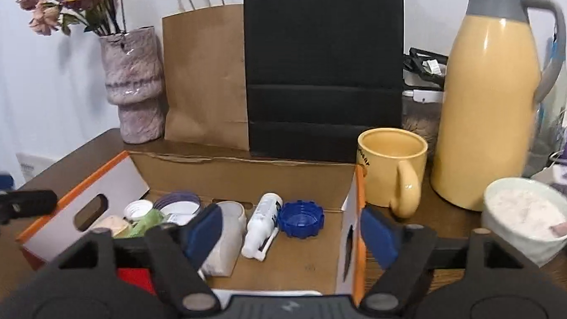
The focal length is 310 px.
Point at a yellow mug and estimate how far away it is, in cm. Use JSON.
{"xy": [385, 170], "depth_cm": 36.6}
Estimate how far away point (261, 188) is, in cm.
39.0
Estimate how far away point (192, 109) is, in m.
0.594
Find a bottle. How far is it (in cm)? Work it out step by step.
Pixel: (261, 223)
Opposite edges: (249, 221), (273, 230)
Span in the image = √((273 - 249)² + (230 - 221)²) = 26 px
True span ≈ 2.9 cm
Depth = focal length × true span / span in the image = 310 × 2.9 / 26 = 34.6 cm
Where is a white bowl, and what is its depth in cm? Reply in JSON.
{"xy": [541, 251], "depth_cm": 20.9}
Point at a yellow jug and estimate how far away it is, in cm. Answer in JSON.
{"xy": [494, 85], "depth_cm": 30.1}
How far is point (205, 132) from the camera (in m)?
0.590
